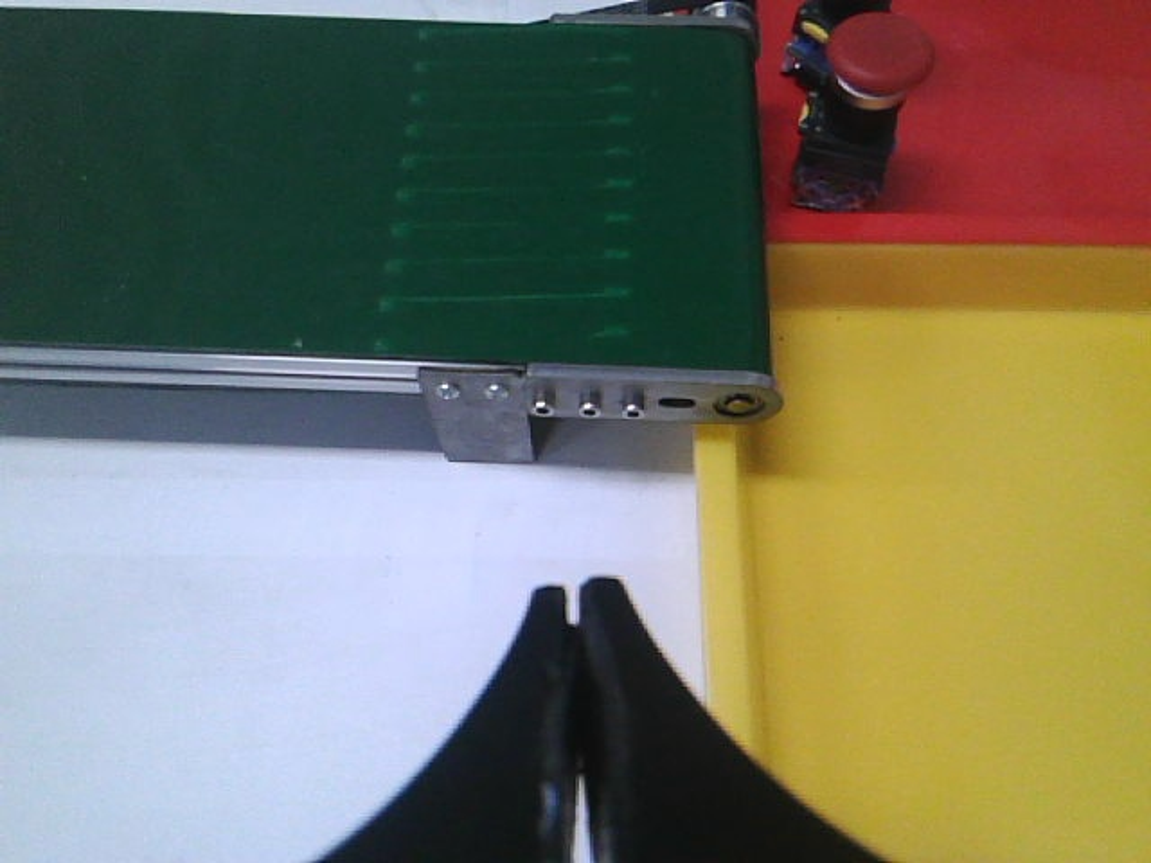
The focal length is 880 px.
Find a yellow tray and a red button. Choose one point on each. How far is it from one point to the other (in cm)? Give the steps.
Yellow tray: pixel (928, 538), depth ≈ 32.1 cm
Red button: pixel (882, 54), depth ≈ 32.2 cm
Offset in the image plane ≈ 17.6 cm
Depth offset = 32.2 − 32.1 = 0.1 cm
Straight-line distance = √(offset in the image plane² + depth offset²) = √(17.6² + 0.1²) = 17.6 cm
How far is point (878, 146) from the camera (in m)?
0.350
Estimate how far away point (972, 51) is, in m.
0.434
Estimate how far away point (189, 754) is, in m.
0.299
